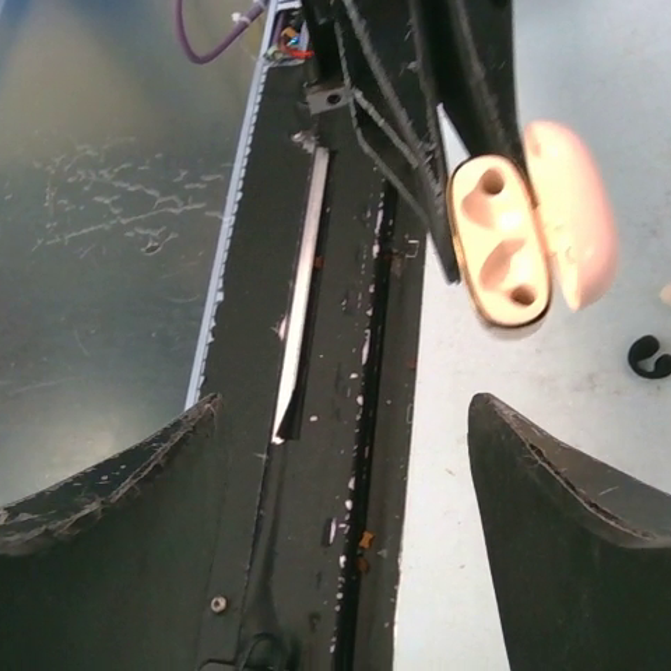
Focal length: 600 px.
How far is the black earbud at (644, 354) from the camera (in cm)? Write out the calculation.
Real span ≈ 2.7 cm
Edge pixels: (633, 343), (667, 377)
Apparent span = sqrt((667 - 633)^2 + (377 - 343)^2) = 48 px
Distance = focal length * real span / apparent span = 600 * 2.7 / 48 = 33.8 cm
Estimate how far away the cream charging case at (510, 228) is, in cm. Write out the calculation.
Real span ≈ 4.2 cm
Edge pixels: (454, 245), (607, 200)
Apparent span = sqrt((607 - 454)^2 + (245 - 200)^2) = 159 px
Distance = focal length * real span / apparent span = 600 * 4.2 / 159 = 15.8 cm
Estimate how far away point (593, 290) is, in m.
0.15
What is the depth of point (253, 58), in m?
0.54
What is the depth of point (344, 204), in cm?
45.5
